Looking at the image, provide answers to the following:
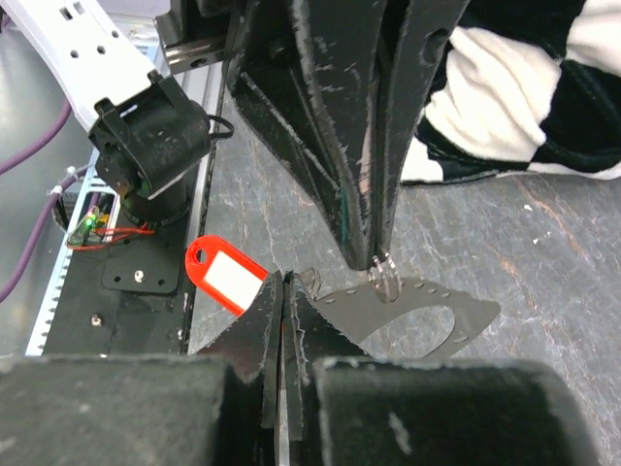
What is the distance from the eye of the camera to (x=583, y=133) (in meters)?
0.470

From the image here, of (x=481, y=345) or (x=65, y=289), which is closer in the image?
(x=65, y=289)

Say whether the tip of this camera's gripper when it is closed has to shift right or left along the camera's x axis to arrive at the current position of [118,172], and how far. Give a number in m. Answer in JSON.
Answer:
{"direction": "left", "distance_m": 0.137}

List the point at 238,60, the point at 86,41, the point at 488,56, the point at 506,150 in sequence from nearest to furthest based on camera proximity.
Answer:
the point at 238,60, the point at 86,41, the point at 488,56, the point at 506,150

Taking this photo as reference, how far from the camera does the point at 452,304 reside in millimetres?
434

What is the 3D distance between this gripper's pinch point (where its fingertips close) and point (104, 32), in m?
0.259

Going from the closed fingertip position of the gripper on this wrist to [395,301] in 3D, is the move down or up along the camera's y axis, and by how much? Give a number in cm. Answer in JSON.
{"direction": "down", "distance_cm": 5.1}

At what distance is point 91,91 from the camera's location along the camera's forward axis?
28.8 centimetres

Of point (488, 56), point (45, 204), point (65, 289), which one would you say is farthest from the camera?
point (488, 56)

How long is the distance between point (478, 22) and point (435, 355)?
343 mm

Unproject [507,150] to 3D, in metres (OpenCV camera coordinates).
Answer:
(0.226, -0.094, 0.491)

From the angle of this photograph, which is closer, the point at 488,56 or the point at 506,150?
the point at 488,56

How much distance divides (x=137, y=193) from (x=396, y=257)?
0.267 metres

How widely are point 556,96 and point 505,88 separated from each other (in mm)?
51

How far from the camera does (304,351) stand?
0.079 metres

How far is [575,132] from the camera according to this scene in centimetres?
46.8

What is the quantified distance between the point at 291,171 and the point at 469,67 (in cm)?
39.4

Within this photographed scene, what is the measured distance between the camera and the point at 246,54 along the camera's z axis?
0.120 m

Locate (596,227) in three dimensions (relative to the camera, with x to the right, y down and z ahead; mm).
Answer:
(345, -6, 522)

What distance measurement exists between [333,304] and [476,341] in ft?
0.479

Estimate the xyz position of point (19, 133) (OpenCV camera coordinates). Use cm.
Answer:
(-32.1, -11.0, 44.4)

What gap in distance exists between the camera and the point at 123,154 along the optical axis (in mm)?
303

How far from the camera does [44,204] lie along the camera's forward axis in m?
0.409

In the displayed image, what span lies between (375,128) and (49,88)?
513mm

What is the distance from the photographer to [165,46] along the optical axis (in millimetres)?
131

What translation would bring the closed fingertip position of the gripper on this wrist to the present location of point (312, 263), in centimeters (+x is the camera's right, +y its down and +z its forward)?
(1.2, 1.4, 28.2)

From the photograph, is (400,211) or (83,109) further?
(400,211)
